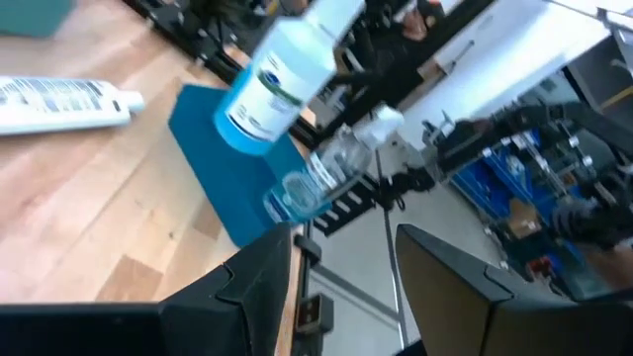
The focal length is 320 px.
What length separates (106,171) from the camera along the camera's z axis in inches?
14.75

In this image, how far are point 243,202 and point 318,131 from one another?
0.41 m

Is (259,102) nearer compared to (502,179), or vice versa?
(259,102)

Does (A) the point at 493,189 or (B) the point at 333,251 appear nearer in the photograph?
(B) the point at 333,251

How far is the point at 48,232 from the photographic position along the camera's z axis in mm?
299

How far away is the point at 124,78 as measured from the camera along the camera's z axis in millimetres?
481

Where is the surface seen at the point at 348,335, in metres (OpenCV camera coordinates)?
(0.162, 0.834, 1.718)

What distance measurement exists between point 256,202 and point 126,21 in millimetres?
400

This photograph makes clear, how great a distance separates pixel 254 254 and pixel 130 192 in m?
0.37

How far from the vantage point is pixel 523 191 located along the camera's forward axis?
4387 mm

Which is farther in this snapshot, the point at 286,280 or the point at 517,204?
the point at 517,204

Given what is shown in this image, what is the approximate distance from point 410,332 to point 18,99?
2.33 metres

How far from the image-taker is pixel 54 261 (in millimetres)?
289

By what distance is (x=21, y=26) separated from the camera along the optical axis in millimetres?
380

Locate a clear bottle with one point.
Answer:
(316, 185)

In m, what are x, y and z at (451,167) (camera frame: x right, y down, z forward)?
(0.320, -0.032, 0.771)

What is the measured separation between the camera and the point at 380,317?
2.00 meters

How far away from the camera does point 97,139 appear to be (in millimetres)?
390
